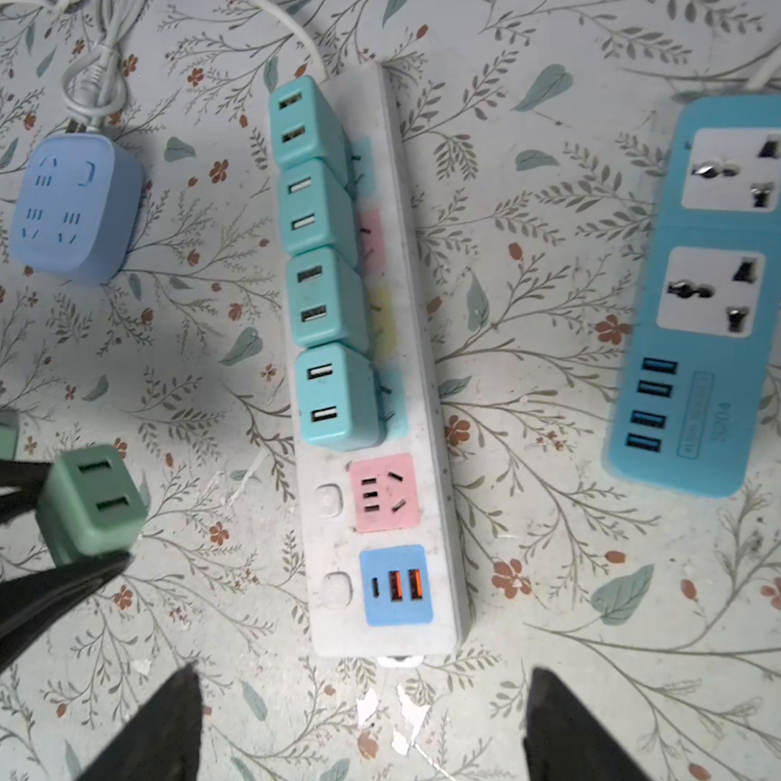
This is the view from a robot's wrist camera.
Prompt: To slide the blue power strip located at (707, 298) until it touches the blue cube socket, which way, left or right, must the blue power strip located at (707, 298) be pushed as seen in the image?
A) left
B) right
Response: A) left

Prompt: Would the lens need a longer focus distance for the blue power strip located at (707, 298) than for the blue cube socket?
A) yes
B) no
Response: B) no

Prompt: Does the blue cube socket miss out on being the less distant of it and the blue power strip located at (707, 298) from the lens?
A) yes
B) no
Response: A) yes

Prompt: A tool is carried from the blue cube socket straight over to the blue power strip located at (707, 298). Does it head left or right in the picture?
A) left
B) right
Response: B) right

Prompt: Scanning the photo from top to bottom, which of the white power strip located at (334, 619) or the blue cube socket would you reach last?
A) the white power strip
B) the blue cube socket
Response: A) the white power strip

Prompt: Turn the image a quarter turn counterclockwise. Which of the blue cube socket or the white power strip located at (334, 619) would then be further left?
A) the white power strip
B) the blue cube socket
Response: B) the blue cube socket

